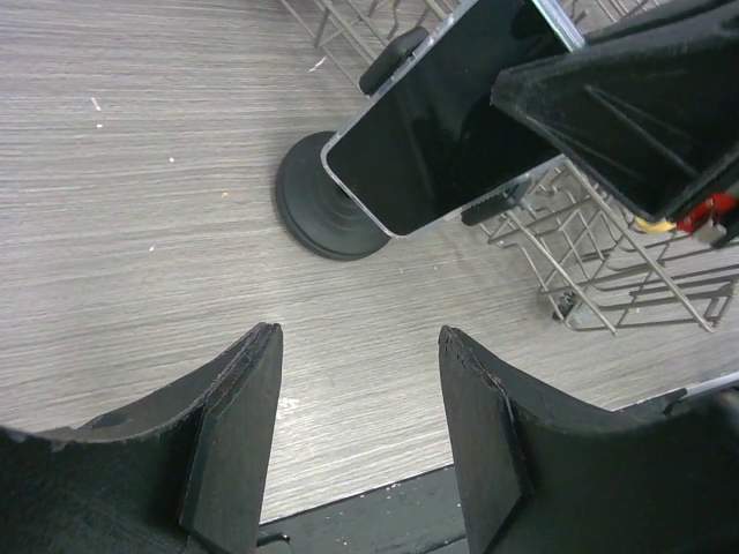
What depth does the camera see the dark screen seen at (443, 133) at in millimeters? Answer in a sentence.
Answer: The image puts the dark screen seen at (443, 133) at a depth of 209mm.
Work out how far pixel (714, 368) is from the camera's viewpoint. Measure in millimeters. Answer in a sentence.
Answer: Looking through the camera, pixel (714, 368) is about 521mm away.
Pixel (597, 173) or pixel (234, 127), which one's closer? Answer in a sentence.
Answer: Of pixel (597, 173) and pixel (234, 127), the one nearer the lens is pixel (597, 173).
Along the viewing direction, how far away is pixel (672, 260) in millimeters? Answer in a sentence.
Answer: Pixel (672, 260) lies at roughly 514mm from the camera.
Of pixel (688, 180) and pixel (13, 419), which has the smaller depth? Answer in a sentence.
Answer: In this photo, of pixel (688, 180) and pixel (13, 419), the one closer to the camera is pixel (688, 180).
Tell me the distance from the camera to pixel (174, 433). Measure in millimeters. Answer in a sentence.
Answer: Pixel (174, 433) appears at a camera distance of 66mm.
